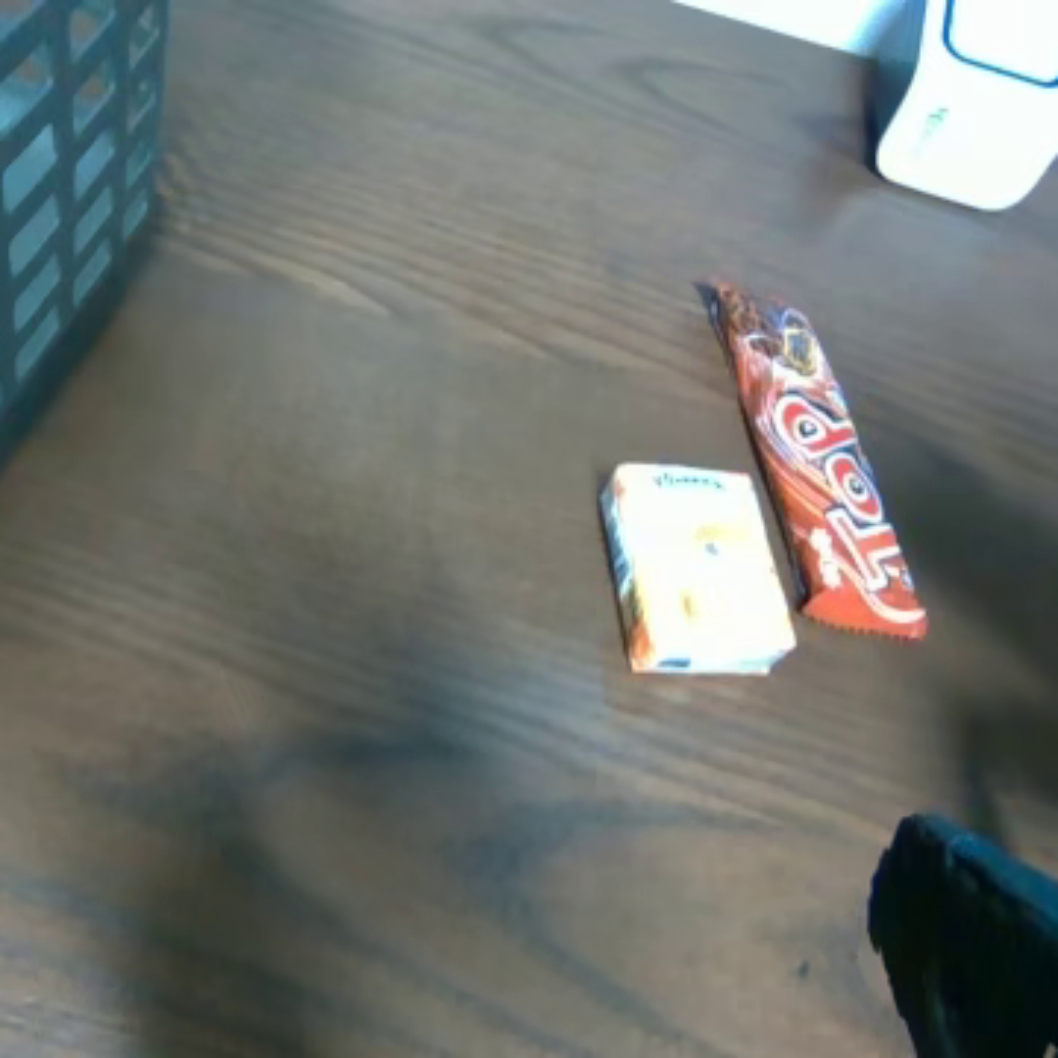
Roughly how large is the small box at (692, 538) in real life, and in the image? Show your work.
Physical size ≈ 7.6 cm
Opposite edges: (680, 467), (715, 670)
Size in the image = √((715 − 680)² + (670 − 467)²) = 206 px
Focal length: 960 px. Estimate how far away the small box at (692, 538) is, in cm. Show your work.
Distance from the camera = focal length × physical size / size in the image = 960 × 7.6 / 206 = 35.4 cm
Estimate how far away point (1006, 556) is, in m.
0.393
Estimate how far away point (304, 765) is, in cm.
29.5
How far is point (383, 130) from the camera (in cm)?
46.4
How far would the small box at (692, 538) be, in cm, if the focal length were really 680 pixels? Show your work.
Distance from the camera = focal length × physical size / size in the image = 680 × 7.6 / 206 = 25.1 cm
